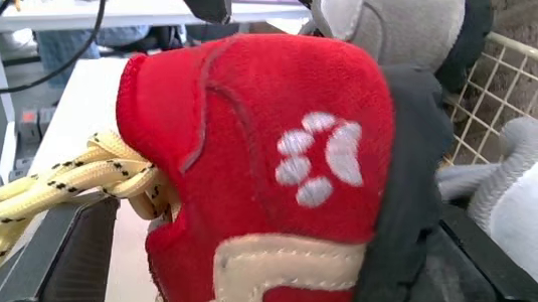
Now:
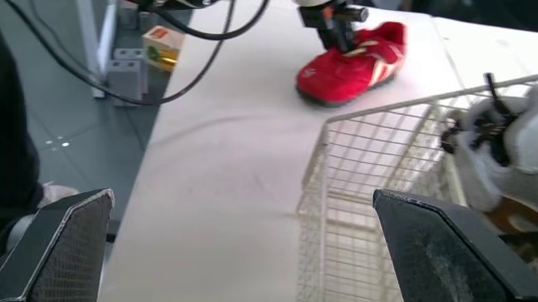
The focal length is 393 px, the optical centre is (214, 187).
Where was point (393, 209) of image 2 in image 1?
on the gripper
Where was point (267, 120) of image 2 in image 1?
hidden
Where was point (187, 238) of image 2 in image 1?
hidden
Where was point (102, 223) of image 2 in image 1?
on the gripper
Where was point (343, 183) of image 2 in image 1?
hidden
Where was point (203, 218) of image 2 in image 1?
hidden
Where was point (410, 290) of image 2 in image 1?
on the gripper
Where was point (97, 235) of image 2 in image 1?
on the gripper
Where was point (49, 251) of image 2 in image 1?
on the gripper
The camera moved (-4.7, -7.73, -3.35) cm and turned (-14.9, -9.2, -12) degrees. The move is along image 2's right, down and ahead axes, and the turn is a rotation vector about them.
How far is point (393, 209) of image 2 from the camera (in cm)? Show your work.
Same point in image 1: it moves with the camera, so can't triangulate
Depth ≈ 9.3 cm
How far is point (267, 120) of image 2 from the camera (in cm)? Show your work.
Same point in image 1: hidden, so can't triangulate
Depth ≈ 43.9 cm
